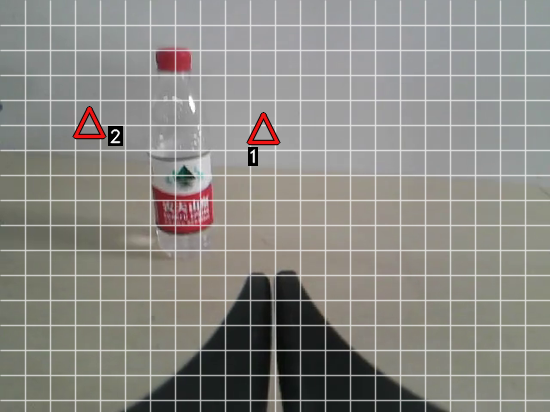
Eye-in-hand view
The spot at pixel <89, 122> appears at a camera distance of 70 cm.
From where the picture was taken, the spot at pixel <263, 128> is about 68 cm away.
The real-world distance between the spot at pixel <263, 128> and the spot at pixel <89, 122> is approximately 29 cm.
